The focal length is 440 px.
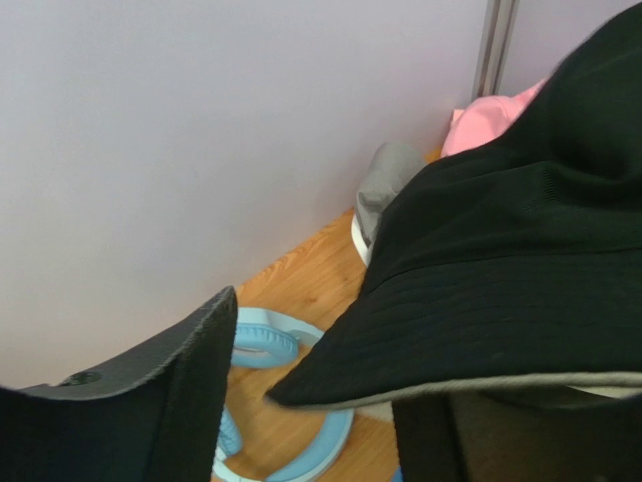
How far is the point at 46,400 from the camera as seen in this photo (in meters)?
0.042

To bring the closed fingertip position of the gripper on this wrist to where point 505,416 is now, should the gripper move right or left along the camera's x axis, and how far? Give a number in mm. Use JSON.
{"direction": "right", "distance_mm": 29}

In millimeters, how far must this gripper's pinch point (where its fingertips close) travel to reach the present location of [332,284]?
460

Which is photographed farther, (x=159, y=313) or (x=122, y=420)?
(x=159, y=313)

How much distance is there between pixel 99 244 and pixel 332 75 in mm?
315

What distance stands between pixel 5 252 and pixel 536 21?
690mm

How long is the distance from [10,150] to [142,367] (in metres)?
0.338

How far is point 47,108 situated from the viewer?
1.082ft

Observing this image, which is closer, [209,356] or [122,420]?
[122,420]

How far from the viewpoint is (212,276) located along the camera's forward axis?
22.57 inches

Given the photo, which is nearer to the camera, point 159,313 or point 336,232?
point 159,313

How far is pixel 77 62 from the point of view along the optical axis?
0.326 m

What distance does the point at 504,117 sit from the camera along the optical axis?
0.569 m

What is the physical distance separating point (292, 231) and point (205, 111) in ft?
0.805

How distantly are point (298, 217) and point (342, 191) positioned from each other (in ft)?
0.269

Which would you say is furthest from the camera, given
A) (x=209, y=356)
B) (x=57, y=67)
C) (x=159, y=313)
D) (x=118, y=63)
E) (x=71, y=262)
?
(x=159, y=313)

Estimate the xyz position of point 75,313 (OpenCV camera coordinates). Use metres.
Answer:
(-0.267, 0.079, 0.461)

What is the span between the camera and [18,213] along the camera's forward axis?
36.2cm

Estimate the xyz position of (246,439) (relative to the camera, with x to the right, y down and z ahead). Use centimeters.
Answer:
(-8.6, 22.7, 49.1)

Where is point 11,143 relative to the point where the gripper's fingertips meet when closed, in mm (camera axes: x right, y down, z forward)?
(-236, -96, 179)

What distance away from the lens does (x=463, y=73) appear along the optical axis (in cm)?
67.1

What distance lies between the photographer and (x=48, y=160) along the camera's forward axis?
35.3 cm

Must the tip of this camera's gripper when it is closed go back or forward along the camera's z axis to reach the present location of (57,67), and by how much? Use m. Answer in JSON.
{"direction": "forward", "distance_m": 0.170}

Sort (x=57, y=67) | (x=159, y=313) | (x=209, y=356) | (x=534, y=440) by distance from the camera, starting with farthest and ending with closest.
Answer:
(x=159, y=313), (x=57, y=67), (x=209, y=356), (x=534, y=440)

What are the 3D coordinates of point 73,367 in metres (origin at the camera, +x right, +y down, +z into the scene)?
(-0.295, 0.150, 0.505)

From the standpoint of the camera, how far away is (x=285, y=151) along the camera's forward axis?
20.64 inches

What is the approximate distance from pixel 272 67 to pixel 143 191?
0.594 feet
